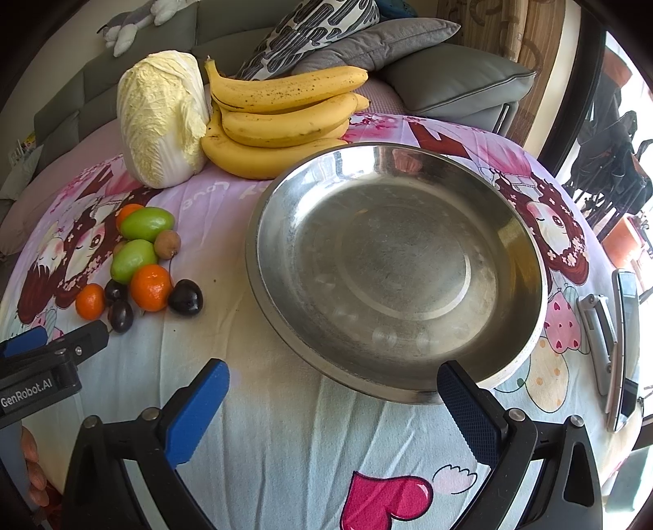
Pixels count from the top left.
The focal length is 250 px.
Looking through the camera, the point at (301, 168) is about 20 cm away.
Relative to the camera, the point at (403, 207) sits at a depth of 22 cm.
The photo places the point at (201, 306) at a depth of 16 cm.
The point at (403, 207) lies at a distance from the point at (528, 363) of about 18 cm.
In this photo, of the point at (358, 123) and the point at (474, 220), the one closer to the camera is the point at (474, 220).
